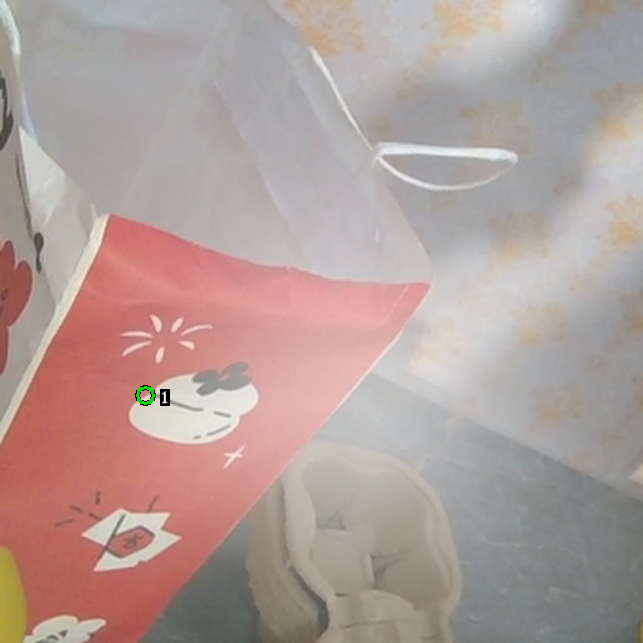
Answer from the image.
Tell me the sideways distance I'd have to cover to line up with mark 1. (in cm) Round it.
7 cm to the left
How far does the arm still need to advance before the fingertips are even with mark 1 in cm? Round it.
about 11 cm
